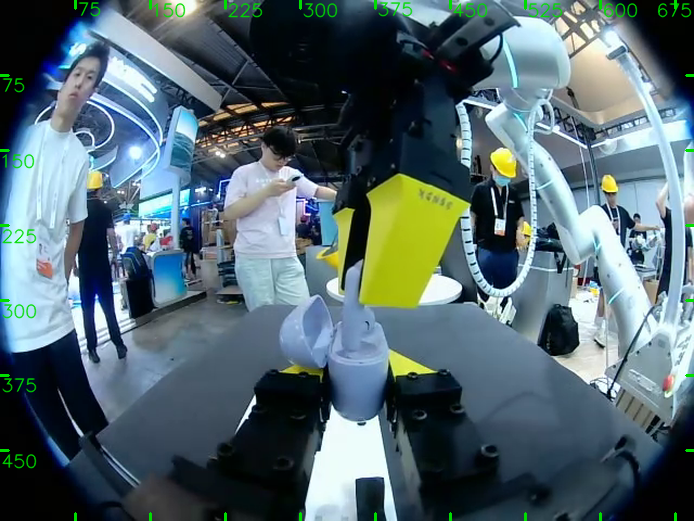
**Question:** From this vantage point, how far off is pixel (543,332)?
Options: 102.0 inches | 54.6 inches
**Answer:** 54.6 inches

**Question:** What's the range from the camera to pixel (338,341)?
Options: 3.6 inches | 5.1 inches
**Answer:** 3.6 inches

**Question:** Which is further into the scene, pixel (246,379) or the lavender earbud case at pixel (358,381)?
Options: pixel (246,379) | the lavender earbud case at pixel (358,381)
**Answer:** pixel (246,379)

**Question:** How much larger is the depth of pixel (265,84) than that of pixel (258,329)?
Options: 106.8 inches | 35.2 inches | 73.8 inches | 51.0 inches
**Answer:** 106.8 inches

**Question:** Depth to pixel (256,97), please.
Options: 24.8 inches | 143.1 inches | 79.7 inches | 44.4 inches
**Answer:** 143.1 inches

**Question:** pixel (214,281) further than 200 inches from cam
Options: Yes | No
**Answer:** No

